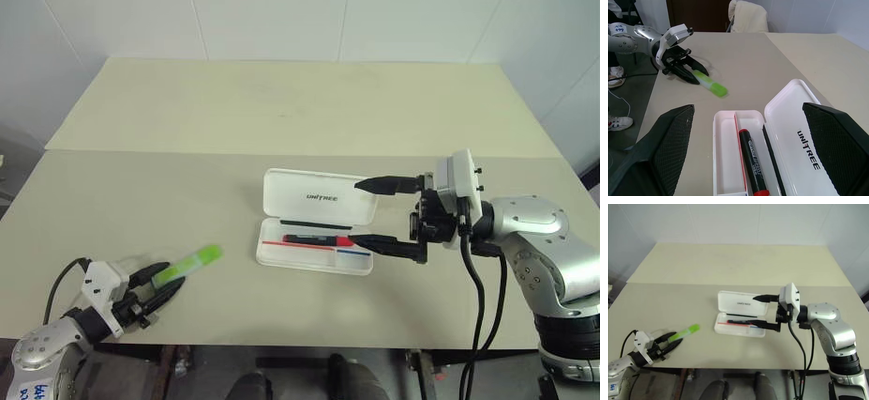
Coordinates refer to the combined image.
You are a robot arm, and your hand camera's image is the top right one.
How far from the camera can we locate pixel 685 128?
8.7cm

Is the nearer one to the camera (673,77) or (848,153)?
(848,153)

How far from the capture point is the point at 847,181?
0.063 metres

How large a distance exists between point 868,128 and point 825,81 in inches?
6.56

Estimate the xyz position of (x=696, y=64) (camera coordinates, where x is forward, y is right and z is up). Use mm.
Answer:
(401, -98, 84)

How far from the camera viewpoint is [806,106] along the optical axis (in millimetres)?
97

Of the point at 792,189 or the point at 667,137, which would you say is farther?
the point at 792,189

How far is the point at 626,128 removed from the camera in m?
1.108

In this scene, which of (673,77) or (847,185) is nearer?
(847,185)

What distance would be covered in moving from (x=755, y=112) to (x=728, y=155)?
3.71 inches

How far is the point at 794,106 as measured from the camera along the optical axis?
0.786 feet

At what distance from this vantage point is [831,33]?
834 millimetres

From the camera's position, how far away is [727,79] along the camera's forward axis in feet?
1.329

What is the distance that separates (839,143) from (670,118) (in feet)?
0.245

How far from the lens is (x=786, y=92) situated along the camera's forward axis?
0.261 meters

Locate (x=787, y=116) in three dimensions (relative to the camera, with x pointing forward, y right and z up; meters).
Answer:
(0.247, 0.078, -0.029)

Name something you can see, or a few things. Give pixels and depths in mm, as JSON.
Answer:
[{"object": "red marker", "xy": [753, 163], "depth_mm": 220}]

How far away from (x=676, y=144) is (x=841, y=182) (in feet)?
0.239
